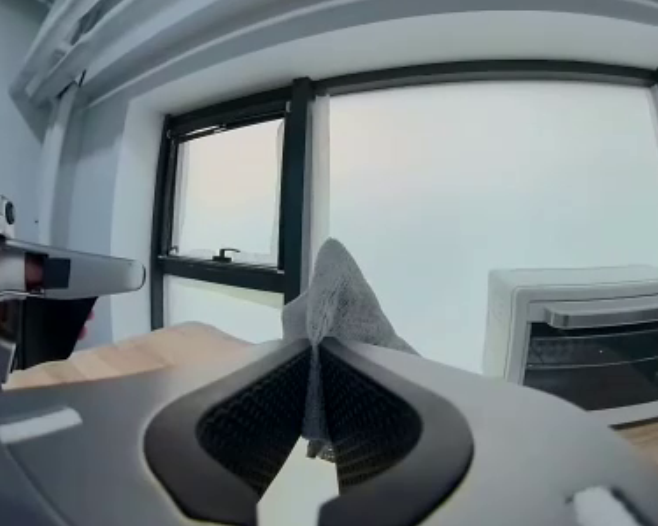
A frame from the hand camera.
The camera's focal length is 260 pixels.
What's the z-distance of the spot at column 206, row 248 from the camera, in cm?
134.9
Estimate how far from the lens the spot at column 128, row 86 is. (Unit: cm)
105.1
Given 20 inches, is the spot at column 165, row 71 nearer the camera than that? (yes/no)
No
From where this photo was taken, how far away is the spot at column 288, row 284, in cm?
106.9
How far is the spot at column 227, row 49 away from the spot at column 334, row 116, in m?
0.549
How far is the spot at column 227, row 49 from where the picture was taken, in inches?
31.9
